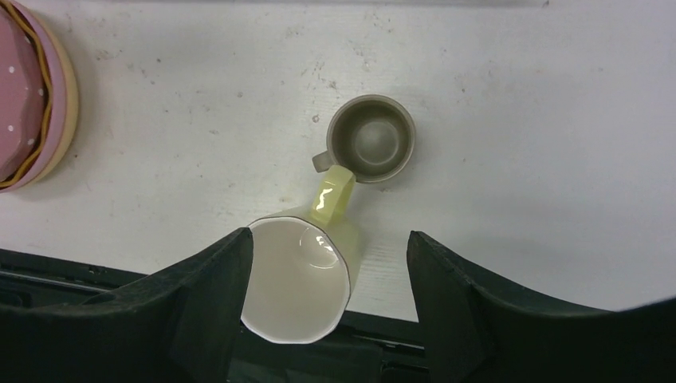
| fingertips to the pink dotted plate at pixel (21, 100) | 34 centimetres |
